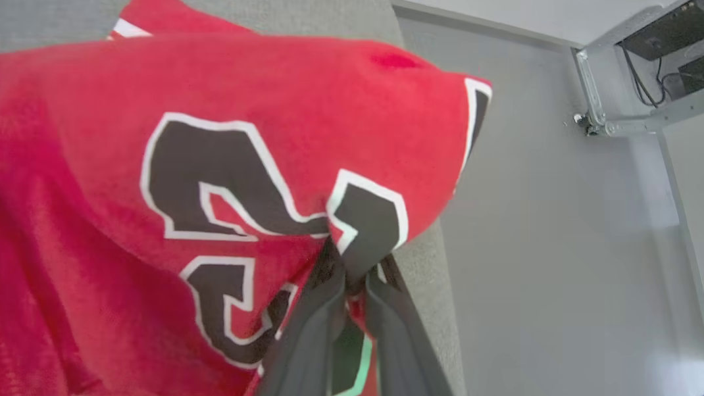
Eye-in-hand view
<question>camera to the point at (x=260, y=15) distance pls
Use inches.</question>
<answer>9.4 in.</answer>
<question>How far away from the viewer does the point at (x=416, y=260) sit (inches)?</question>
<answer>8.7 in.</answer>
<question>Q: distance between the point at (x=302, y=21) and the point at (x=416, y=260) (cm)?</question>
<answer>20.0 cm.</answer>
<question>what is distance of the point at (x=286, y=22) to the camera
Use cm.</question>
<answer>24.6 cm.</answer>
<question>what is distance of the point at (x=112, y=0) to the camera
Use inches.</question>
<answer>8.0 in.</answer>
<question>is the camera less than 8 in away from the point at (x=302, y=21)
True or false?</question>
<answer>False.</answer>
